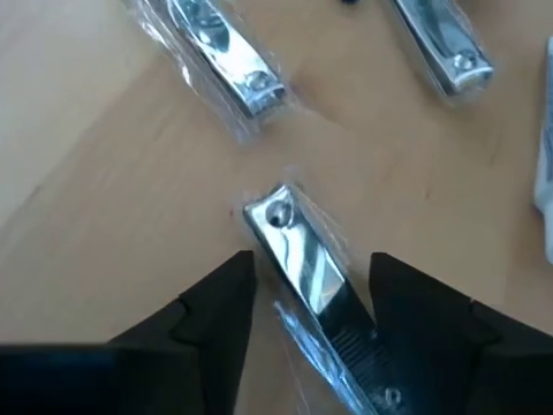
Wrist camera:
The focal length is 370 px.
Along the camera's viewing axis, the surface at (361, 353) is 4.0 in out.
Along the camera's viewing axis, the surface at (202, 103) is 4.9 in out.
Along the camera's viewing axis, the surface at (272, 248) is 4.2 in out.
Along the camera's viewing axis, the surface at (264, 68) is 4.8 in out.
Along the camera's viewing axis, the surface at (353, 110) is 5.1 in out.
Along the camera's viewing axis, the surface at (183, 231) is 4.3 in out.
